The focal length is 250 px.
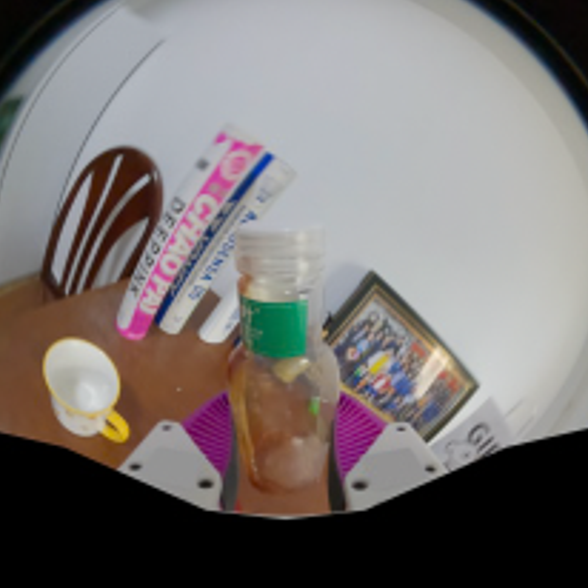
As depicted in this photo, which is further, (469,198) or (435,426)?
(435,426)

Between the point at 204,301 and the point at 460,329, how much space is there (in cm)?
80.6

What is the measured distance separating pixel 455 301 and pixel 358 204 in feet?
1.40

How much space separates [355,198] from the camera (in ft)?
2.05

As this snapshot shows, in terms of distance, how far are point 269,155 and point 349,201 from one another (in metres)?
0.33

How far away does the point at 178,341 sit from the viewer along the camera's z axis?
0.46 meters

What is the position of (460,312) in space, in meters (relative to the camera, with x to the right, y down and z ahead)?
(0.540, 0.060, 0.672)

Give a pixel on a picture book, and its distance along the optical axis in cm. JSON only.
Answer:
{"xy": [395, 352], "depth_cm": 65.5}

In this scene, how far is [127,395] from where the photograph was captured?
284 mm

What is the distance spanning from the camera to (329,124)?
57.8 cm

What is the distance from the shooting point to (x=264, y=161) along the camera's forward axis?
1.173 feet

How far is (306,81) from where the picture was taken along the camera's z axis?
21.38 inches

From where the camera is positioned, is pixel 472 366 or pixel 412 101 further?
pixel 472 366

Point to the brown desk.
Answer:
(24, 361)

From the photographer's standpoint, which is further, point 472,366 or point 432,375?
point 472,366

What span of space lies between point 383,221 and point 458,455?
76.6 cm

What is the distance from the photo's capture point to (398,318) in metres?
0.64

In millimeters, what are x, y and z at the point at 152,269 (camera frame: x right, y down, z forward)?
(-206, -35, 322)

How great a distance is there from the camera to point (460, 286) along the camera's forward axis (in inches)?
25.69

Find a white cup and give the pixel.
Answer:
[81, 386]

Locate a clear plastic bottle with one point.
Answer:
(281,361)
